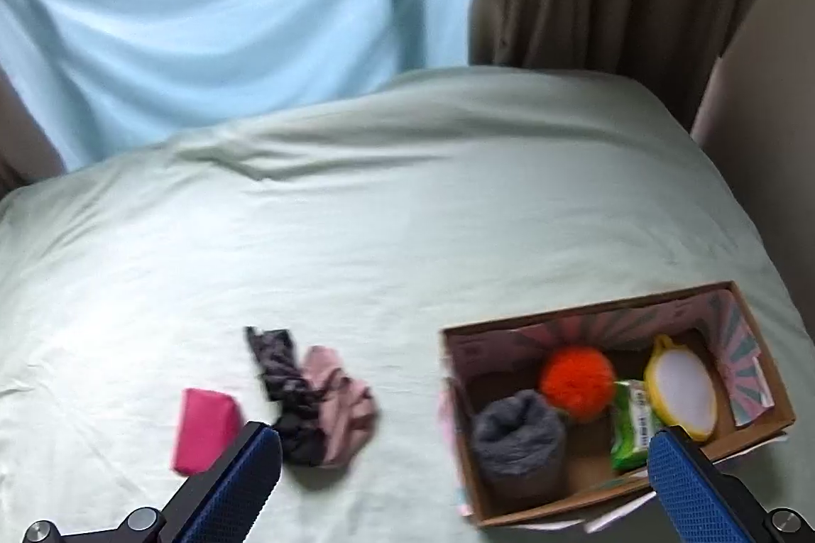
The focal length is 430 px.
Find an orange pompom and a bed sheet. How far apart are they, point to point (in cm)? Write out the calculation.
Orange pompom: at (578, 382), depth: about 38.0 cm
Bed sheet: at (395, 238), depth: about 56.5 cm
Offset in the image plane: about 25.2 cm
Depth offset = 56.5 - 38.0 = 18.5 cm
Total distance = sqrt(offset in the image plane^2 + depth offset^2) = sqrt(25.2^2 + 18.5^2) = 31.3 cm
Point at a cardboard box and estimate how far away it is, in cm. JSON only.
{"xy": [768, 416], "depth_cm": 32.5}
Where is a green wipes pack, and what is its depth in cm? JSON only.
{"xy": [633, 430], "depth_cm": 37.0}
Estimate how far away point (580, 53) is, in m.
0.700
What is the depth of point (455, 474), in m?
0.400
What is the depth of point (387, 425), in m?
0.427
